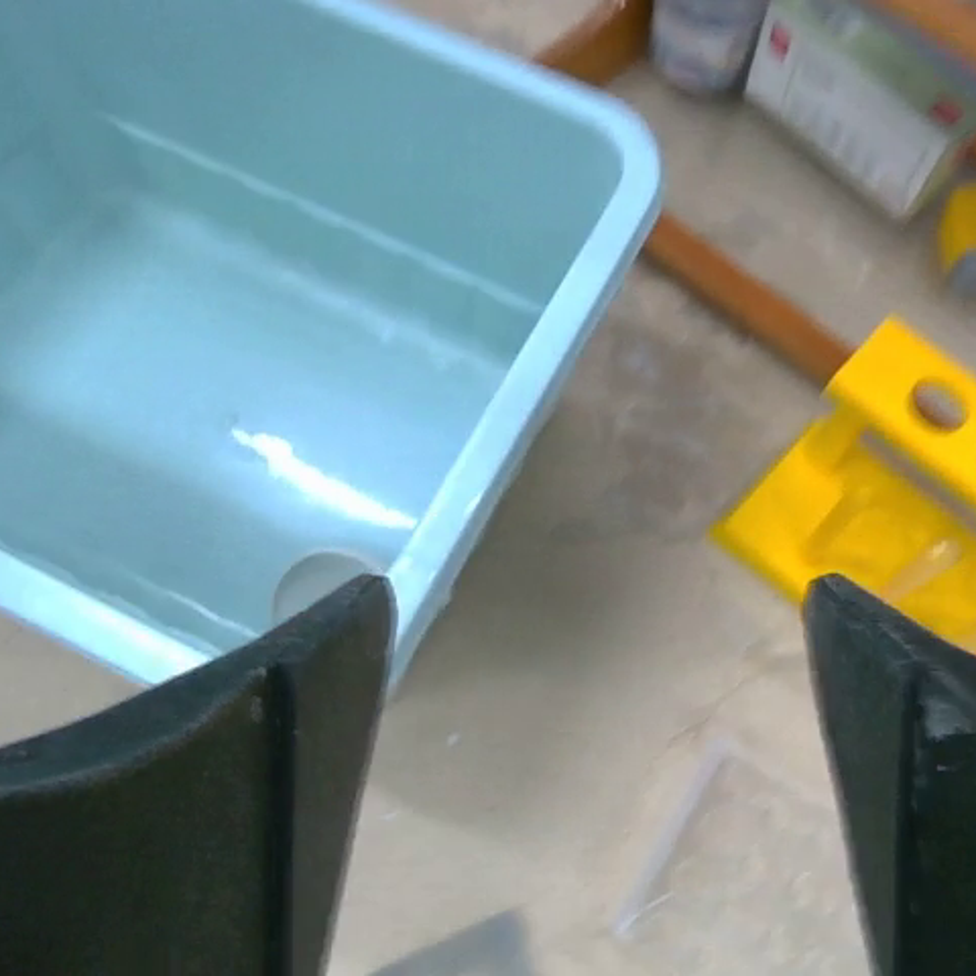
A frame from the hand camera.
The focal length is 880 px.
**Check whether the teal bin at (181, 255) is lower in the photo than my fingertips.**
No.

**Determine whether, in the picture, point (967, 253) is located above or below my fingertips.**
In the picture, point (967, 253) is above the fingertips.

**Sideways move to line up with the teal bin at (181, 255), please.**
7.7 inches left, approximately.

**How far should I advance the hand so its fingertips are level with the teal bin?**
10.2 inches forward.

